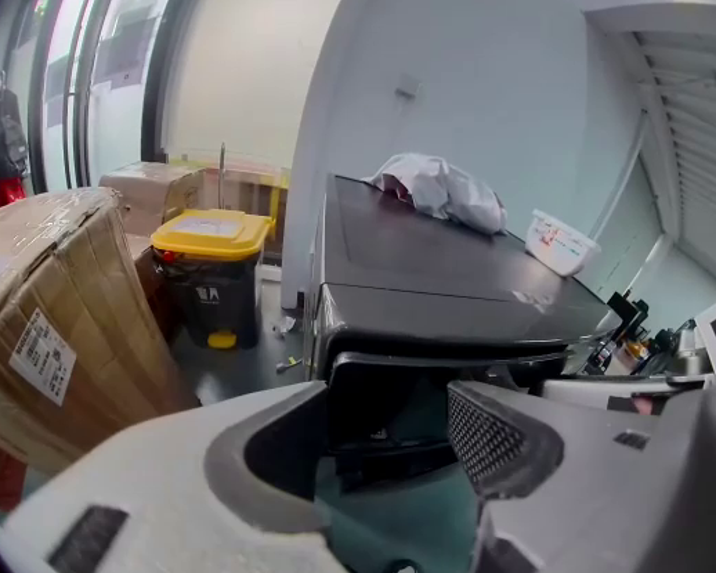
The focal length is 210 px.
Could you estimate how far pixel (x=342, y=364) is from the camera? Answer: About 0.108 m.
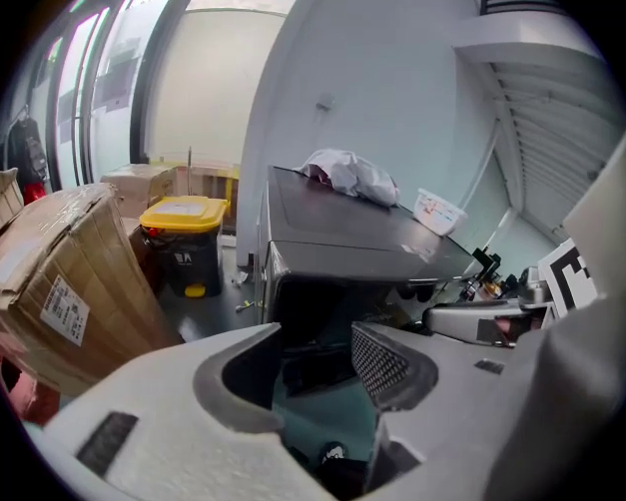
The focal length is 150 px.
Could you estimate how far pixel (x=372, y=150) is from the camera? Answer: About 0.860 m.
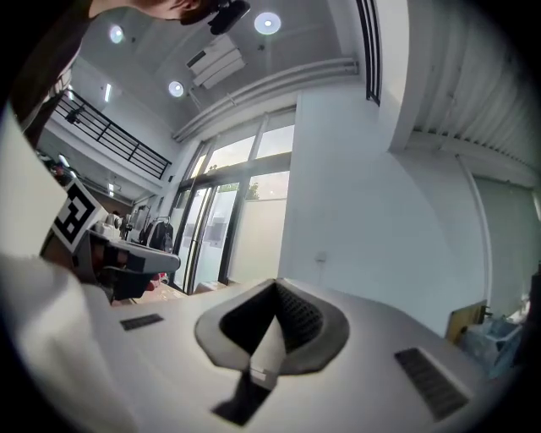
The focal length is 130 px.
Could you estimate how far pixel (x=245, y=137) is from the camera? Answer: About 2.797 m.
